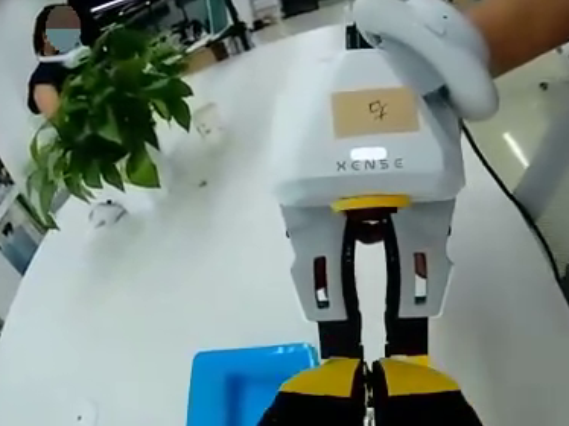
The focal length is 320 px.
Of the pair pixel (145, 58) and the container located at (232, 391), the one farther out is pixel (145, 58).
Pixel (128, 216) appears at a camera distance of sixty-four centimetres.
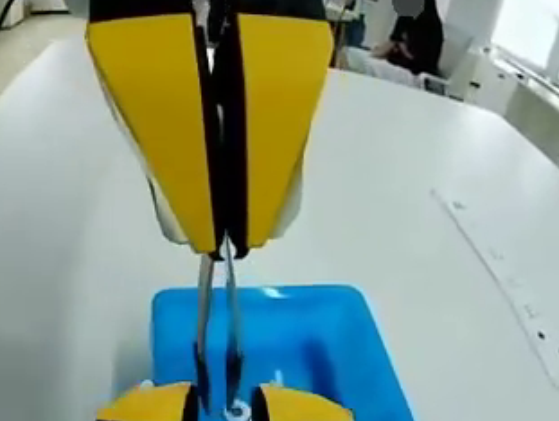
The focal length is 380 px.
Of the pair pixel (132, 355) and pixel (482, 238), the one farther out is pixel (482, 238).
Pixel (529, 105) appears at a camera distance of two hundred forty-six centimetres.
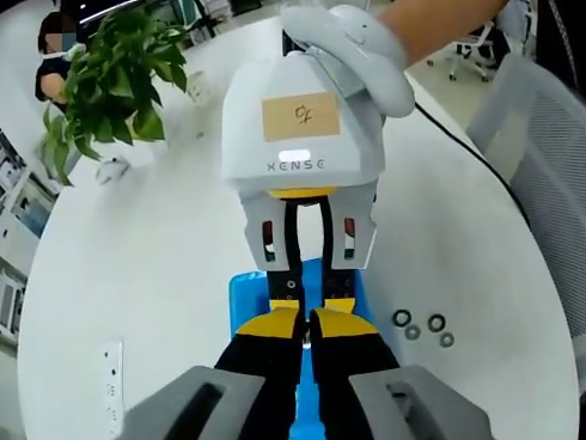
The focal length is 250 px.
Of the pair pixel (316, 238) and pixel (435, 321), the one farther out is pixel (316, 238).
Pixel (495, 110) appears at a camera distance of twenty-six centimetres.
